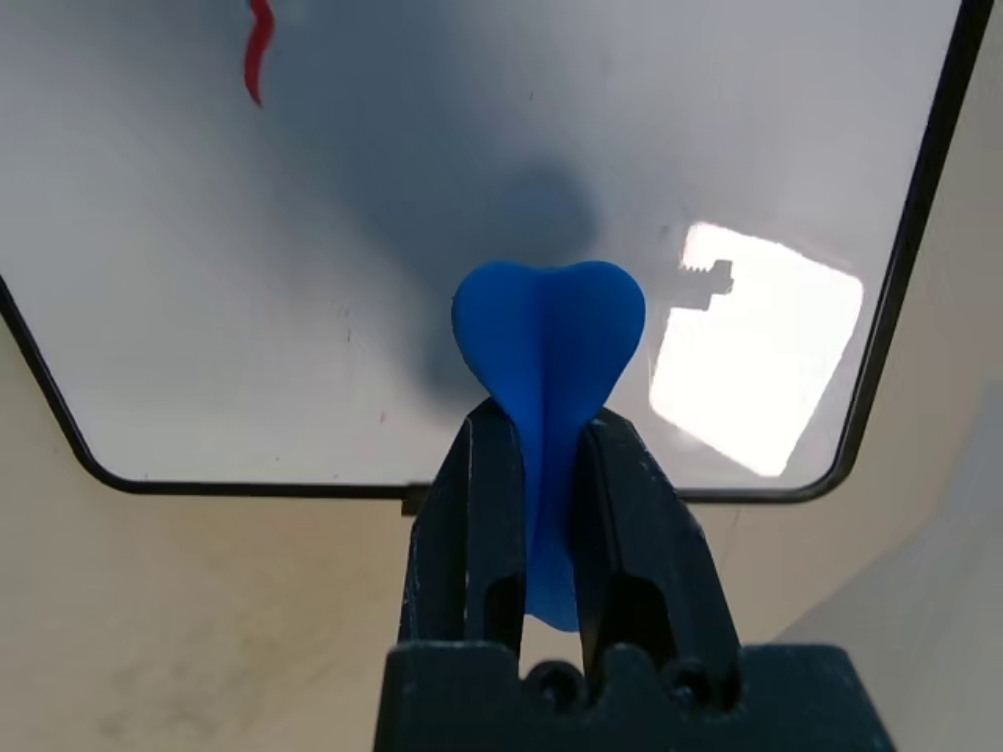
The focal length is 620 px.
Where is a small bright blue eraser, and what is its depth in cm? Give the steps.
Pixel: (547, 353)
Edge pixels: (549, 268), (549, 624)
Size in the image = 624 - 268 = 356 px
Physical size ≈ 6.6 cm
Depth = focal length × physical size / size in the image = 620 × 6.6 / 356 = 11.5 cm
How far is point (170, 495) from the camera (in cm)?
18.2
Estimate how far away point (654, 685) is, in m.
0.061
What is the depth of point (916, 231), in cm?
14.0
